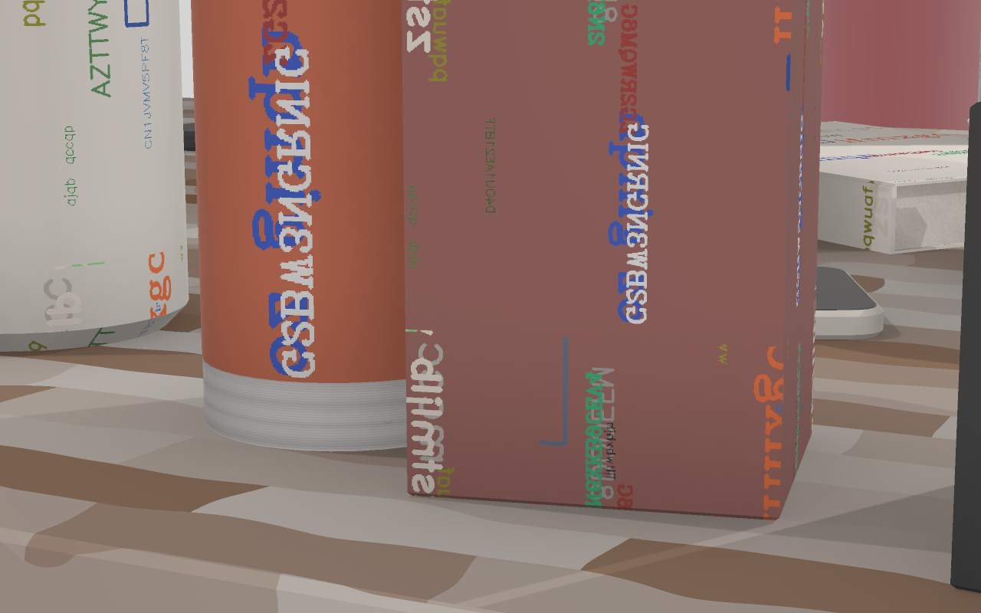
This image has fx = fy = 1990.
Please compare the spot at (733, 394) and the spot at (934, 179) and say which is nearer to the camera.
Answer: The spot at (733, 394) sits closer.
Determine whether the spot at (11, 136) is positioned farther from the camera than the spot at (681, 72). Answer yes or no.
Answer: Yes
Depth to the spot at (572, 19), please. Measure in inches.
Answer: Roughly 14.4 inches.
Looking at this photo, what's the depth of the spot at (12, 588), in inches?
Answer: That's 14.6 inches.
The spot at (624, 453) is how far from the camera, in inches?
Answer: I'd say 14.9 inches.
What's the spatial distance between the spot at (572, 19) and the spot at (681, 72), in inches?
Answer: Best guess: 0.9 inches.
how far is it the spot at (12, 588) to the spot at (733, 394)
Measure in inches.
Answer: That's roughly 5.5 inches.
